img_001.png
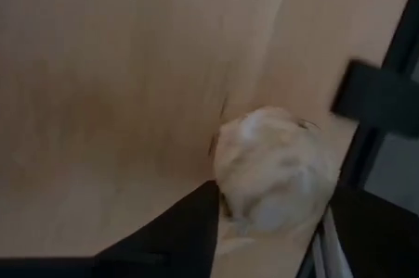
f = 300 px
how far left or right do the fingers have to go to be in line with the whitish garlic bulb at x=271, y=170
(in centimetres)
0.4 centimetres to the left
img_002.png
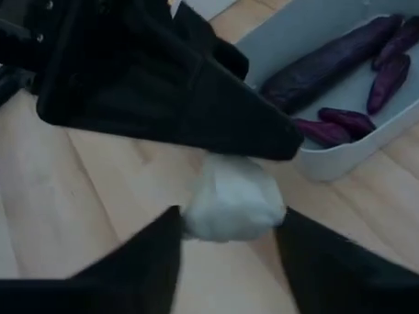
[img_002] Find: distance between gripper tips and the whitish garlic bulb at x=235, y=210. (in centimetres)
1.9 centimetres
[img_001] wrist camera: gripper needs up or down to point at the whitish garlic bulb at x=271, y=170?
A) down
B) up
B
